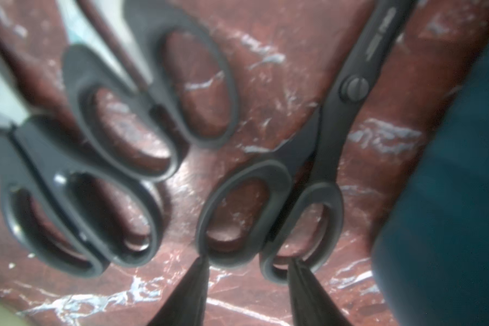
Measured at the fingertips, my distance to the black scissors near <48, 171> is 0.094 m.
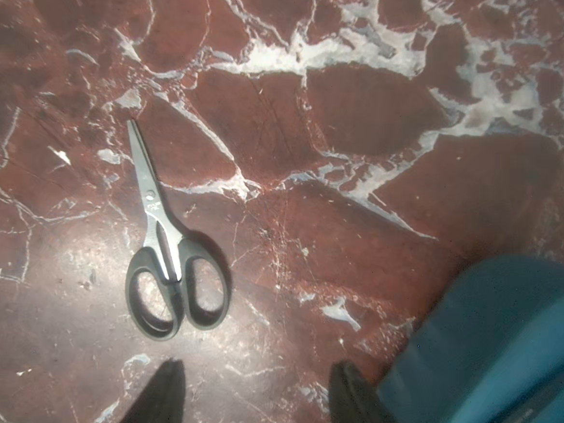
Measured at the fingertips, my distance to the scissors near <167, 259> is 0.102 m.
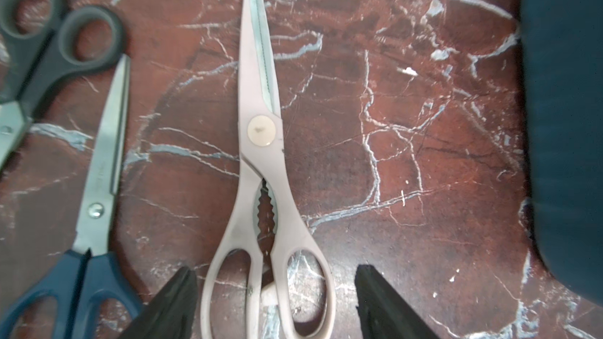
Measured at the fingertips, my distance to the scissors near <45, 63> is 0.150 m.
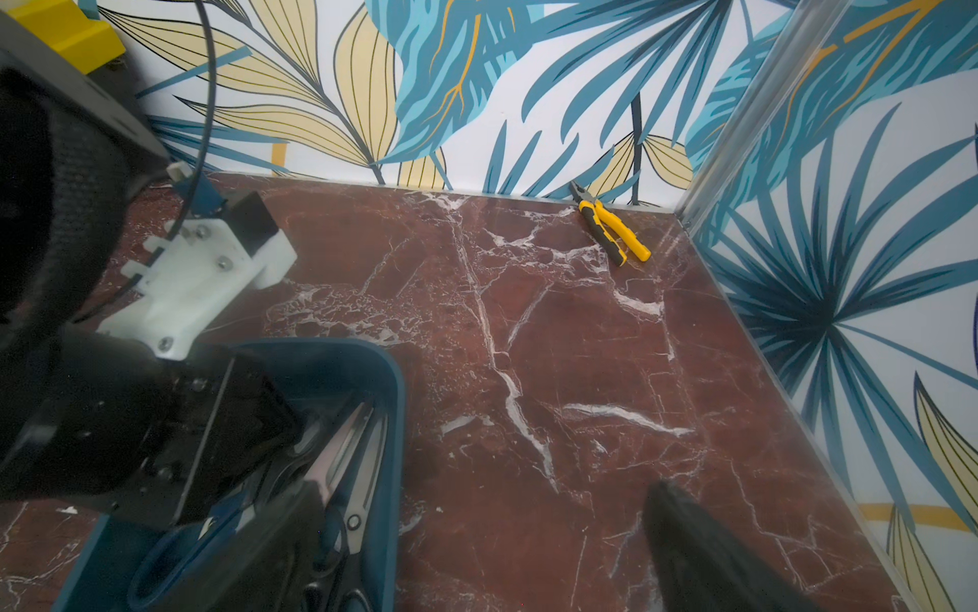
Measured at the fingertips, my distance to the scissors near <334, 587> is 0.203 m.
